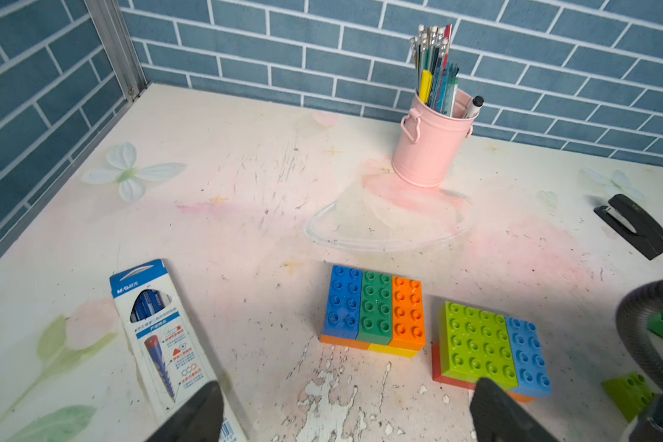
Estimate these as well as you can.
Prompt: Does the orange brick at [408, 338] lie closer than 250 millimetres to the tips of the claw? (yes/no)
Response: Yes.

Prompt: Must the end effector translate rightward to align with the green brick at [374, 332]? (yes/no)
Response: Yes.

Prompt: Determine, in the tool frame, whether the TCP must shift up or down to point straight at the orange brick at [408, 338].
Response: Down.

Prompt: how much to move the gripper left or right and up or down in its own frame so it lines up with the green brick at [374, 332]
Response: 2.5 centimetres to the right / 11.6 centimetres down.

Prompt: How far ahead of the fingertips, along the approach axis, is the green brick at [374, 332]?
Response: 13.0 centimetres.

